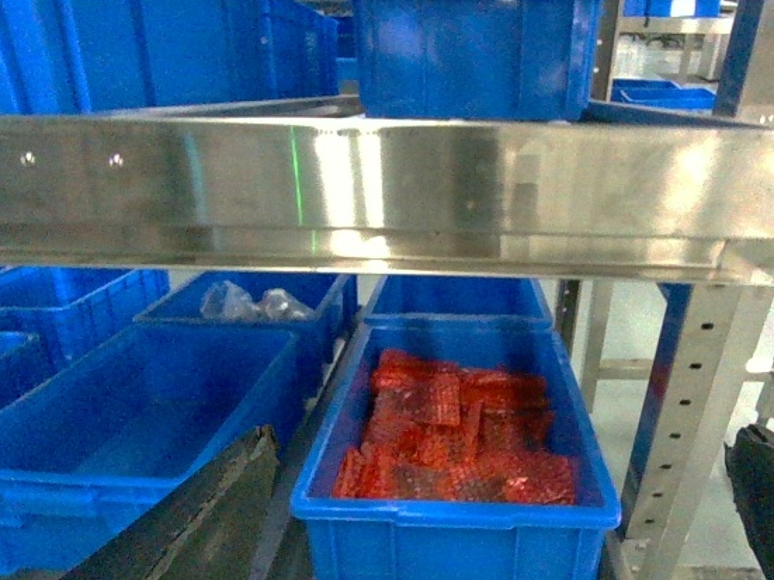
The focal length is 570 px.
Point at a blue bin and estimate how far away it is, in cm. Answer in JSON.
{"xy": [399, 555], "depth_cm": 62.4}
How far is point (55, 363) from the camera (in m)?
1.128
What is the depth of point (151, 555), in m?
0.066
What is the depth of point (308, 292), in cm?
147.6
